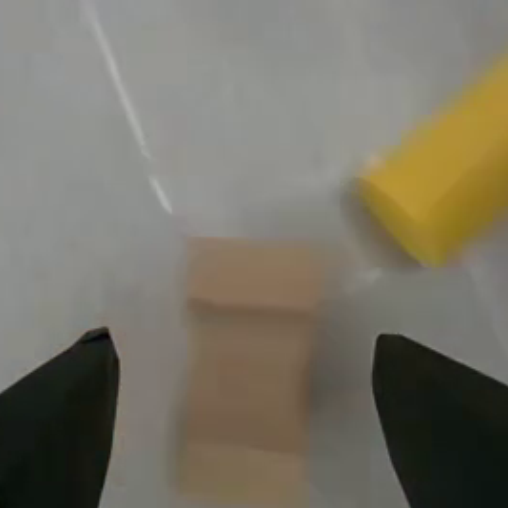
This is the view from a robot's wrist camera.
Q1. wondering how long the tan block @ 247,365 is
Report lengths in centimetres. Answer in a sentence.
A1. I'd say 6.2 centimeters.

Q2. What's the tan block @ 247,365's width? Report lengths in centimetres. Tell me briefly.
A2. Approximately 2.9 centimeters.

